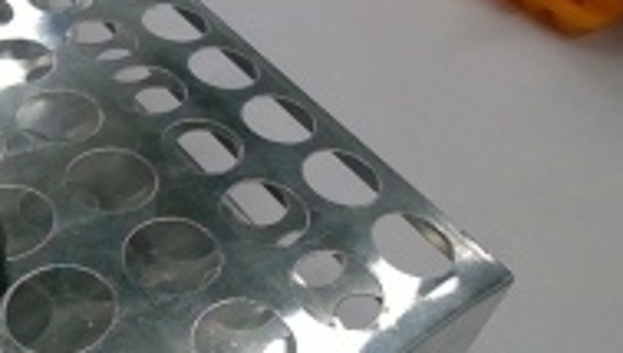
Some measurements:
[request] The spot at (222, 351) is it farther from camera than the spot at (334, 189)?
a. No b. Yes
[reply] a
[request] How much is the distance from the spot at (123, 186) to the spot at (334, 189)?
a. 0.029 meters b. 0.079 meters c. 0.048 meters d. 0.131 meters
[reply] c
[request] If I'm looking through this camera, how far away is the spot at (598, 44)?
a. 0.090 meters b. 0.192 meters c. 0.412 meters
[reply] c
[request] Which one is farther, camera-wise: the spot at (156, 351) or the spot at (113, 176)?
a. the spot at (113, 176) b. the spot at (156, 351)
[reply] a
